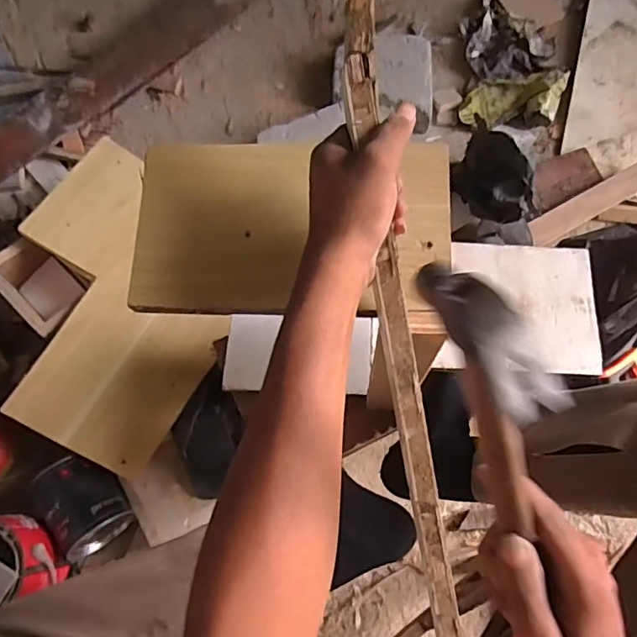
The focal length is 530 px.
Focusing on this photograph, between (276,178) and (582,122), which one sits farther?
(582,122)

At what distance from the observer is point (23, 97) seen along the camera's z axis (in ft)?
3.844

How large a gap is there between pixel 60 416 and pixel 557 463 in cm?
73.2

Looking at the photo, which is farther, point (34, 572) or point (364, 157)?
point (34, 572)

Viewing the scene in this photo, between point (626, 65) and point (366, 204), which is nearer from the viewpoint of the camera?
point (366, 204)

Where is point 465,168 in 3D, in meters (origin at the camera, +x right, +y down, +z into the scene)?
(0.290, -0.293, 1.047)

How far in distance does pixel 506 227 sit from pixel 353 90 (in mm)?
690

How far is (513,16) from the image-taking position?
1.183 metres

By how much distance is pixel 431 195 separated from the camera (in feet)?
1.446

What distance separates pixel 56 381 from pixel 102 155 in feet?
1.278

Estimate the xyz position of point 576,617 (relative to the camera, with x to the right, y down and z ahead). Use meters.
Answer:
(0.141, 0.163, 0.275)

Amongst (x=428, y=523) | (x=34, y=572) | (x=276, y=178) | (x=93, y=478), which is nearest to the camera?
(x=428, y=523)

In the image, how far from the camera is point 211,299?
0.427 m

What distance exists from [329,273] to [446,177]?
0.177 m

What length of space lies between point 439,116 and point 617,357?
0.600m

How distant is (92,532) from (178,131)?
2.648 ft

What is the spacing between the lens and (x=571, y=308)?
23.09 inches

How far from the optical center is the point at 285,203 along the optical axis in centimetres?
44.2

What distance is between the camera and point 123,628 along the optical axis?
463 millimetres

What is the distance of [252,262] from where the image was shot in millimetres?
433

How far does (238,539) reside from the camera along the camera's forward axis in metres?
0.280

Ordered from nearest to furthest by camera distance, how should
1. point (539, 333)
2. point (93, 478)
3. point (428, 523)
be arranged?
1. point (428, 523)
2. point (539, 333)
3. point (93, 478)

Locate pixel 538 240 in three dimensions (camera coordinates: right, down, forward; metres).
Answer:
(0.438, -0.154, 1.042)
